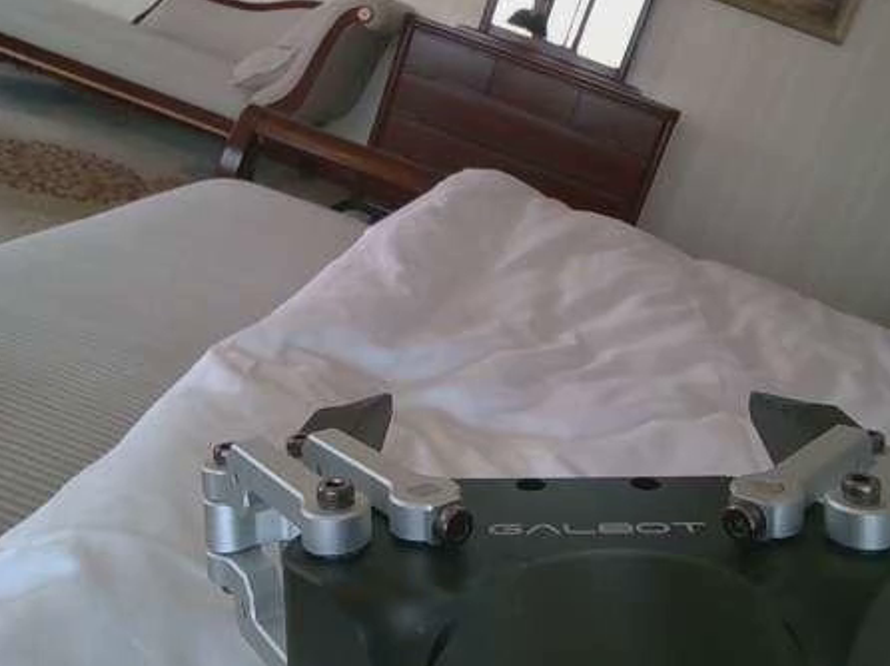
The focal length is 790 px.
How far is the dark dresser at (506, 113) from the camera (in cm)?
317.1
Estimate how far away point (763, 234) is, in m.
3.69
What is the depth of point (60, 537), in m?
0.35
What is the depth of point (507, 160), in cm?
319.4
